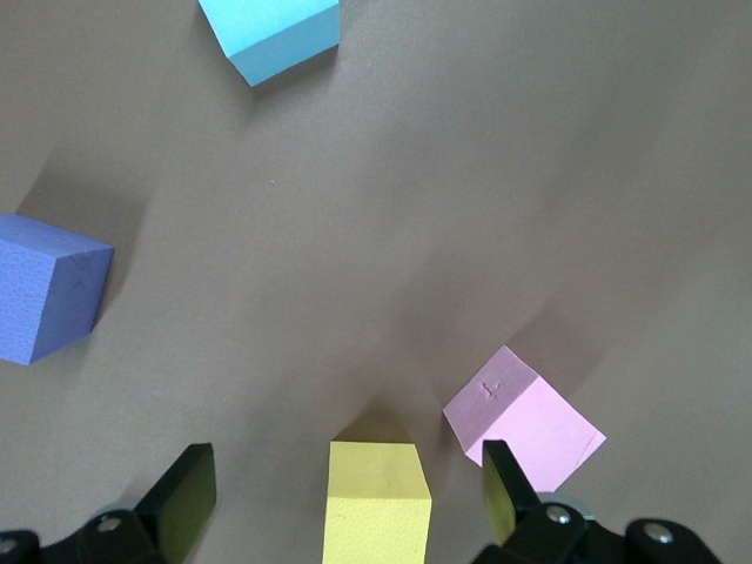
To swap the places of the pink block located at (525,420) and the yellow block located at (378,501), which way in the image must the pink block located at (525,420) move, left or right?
Left

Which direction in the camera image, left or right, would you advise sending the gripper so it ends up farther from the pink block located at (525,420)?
Left

